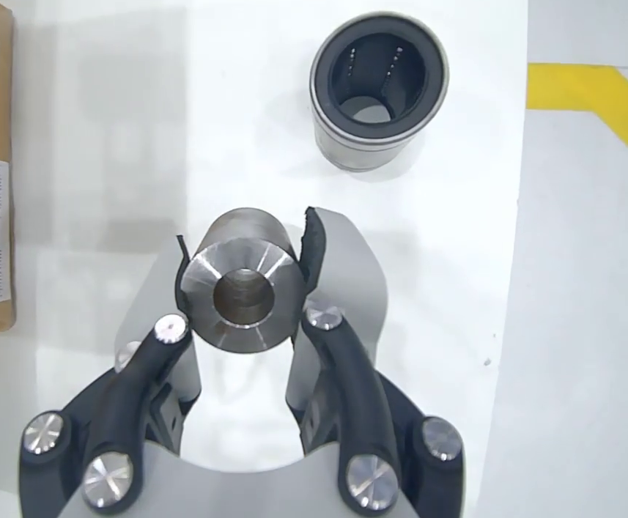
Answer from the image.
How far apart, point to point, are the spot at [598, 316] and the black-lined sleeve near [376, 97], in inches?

32.8 in.

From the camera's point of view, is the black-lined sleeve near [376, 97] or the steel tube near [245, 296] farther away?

The black-lined sleeve.

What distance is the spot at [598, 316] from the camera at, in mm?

784 mm.

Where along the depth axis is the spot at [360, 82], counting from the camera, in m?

0.174 m.

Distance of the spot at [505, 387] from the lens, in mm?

809 mm.

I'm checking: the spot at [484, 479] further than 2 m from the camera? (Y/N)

N.

